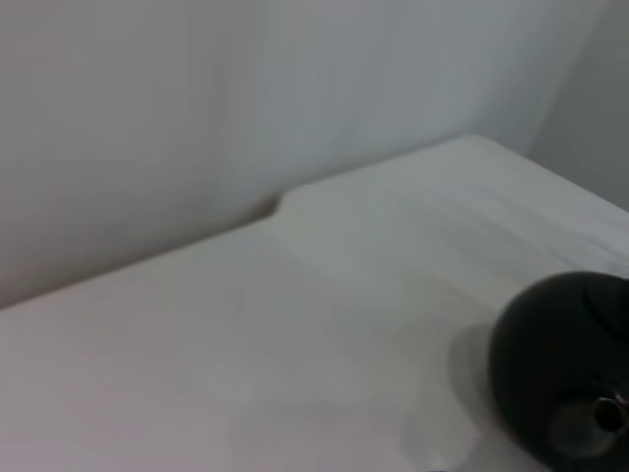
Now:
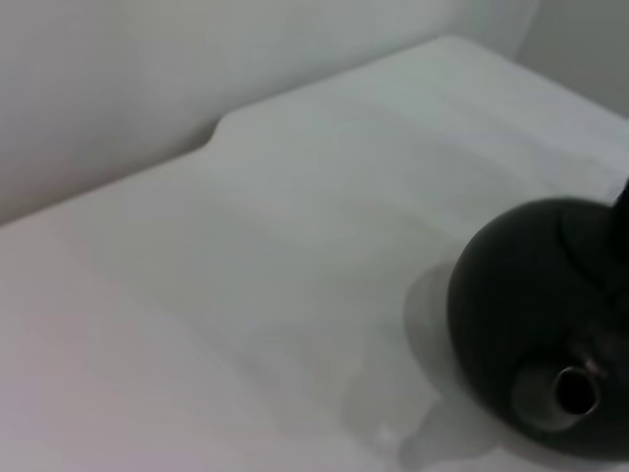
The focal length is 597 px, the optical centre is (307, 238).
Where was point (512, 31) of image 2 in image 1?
[526, 131]
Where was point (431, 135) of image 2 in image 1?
[462, 216]
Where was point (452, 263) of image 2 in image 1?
[486, 325]
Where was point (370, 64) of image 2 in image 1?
[405, 152]
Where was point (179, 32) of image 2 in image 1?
[264, 119]
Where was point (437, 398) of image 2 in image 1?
[480, 436]
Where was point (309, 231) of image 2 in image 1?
[363, 289]
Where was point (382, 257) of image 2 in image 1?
[426, 315]
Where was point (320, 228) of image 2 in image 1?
[373, 287]
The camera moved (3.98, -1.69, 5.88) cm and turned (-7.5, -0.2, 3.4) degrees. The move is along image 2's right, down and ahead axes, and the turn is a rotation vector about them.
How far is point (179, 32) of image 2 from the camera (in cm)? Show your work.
Match in image 1: (264, 119)
Lens distortion: small
Corrected for the turn = (264, 119) rotated by (7.5, 0.2, -3.4) degrees = (255, 38)
Shift in x = 255 - 179 = 76 px
Pixels from centre = 255 - 307 = -52 px
Depth = (focal length * move right - pixels from centre * move ahead) / shift = (597 * 3.98 - (-52) * 5.88) / 76 = (2376.06 - (-305.76)) / 76 = 2681.82 / 76 = 35.3 cm
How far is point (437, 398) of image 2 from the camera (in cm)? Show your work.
Match in image 1: (480, 436)
Lens distortion: small
Corrected for the turn = (480, 436) rotated by (7.5, 0.2, -3.4) degrees = (485, 342)
Shift in y = 342 - 398 = -56 px
Pixels from centre = 342 - 238 = 104 px
Depth = (focal length * move down - pixels from centre * move ahead) / shift = (597 * (-1.69) - 104 * 5.88) / (-56) = (-1008.93 - 611.52) / (-56) = -1620.45 / (-56) = 28.9 cm
